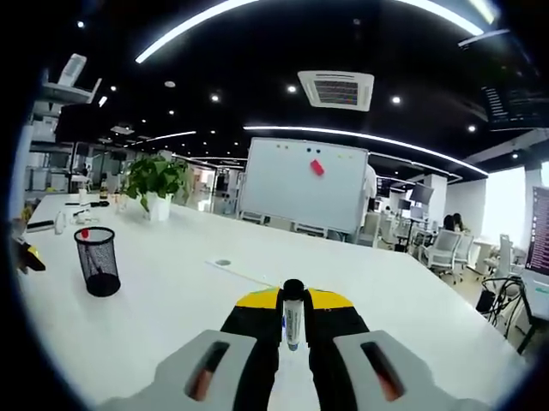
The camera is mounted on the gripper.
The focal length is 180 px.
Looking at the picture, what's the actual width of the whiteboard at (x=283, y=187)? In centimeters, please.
59.3 centimeters

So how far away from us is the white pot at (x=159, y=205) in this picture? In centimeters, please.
67.7 centimeters

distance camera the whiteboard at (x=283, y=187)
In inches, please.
51.8 inches

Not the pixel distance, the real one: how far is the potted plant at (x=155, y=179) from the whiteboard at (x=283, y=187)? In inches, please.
34.9 inches

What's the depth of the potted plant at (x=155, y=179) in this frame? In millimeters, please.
597 millimeters

